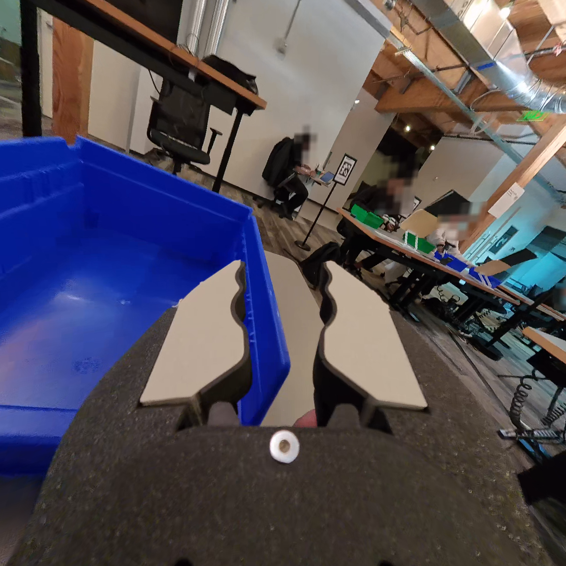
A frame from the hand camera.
The distance from the camera to the spot at pixel [289, 6] is 3.18 m.
Seen from the camera, the spot at pixel [475, 345] lies at a depth of 3.01 m.
Between the spot at pixel [331, 349] and the spot at pixel [519, 29], the one closer to the camera is the spot at pixel [331, 349].
Measured in 3D, the distance from the spot at pixel [331, 349] to the spot at pixel [292, 66] is 4.73 m.
The spot at pixel [338, 90] sits 3.81 m from the camera.
The depth of the spot at pixel [47, 506] is 0.04 m.
